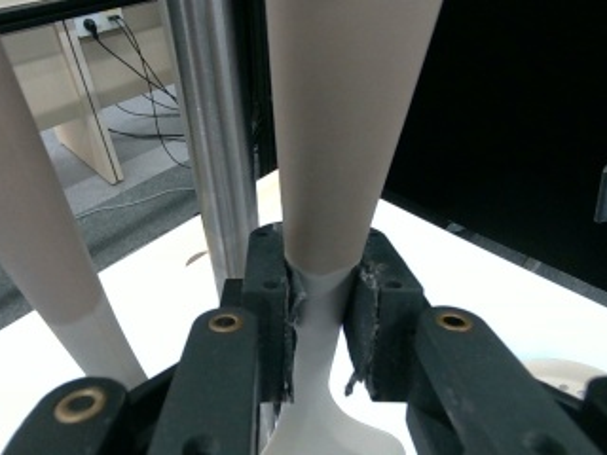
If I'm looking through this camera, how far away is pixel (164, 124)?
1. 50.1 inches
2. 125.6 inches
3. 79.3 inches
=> 3.
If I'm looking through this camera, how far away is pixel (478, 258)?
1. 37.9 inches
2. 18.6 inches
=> 2.
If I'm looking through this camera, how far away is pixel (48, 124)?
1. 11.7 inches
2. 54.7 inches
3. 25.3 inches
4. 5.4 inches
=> 2.
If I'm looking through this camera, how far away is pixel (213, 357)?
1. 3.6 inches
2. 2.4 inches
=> 2.
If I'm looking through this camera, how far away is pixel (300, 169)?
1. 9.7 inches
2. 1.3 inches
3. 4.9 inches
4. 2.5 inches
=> 4.
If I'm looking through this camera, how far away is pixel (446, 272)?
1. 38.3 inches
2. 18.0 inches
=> 2.
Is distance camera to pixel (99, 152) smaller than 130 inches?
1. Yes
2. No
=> 1.
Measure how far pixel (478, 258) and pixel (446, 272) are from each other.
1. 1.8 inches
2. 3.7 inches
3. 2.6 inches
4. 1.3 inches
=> 1.
